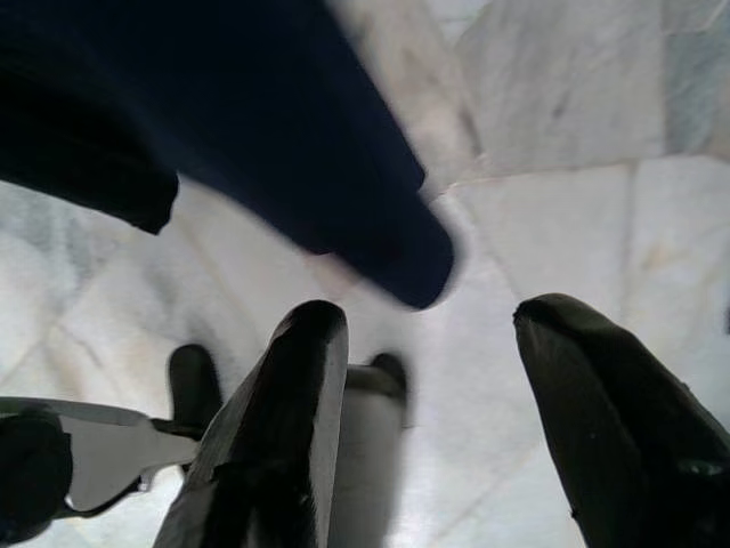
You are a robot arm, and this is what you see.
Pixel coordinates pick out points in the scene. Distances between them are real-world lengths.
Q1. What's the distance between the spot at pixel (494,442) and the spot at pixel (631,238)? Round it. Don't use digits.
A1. Thirty-six centimetres

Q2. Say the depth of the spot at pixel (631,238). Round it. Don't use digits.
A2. Sixty-seven centimetres

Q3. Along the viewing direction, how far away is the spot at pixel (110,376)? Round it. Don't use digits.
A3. Sixty-seven centimetres

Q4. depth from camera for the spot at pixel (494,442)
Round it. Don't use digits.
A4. Sixty-six centimetres

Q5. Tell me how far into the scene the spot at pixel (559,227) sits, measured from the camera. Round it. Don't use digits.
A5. Sixty-seven centimetres

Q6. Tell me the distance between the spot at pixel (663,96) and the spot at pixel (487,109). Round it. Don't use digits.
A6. Twenty-seven centimetres

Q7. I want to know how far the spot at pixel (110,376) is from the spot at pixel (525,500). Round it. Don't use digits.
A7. Sixty-three centimetres

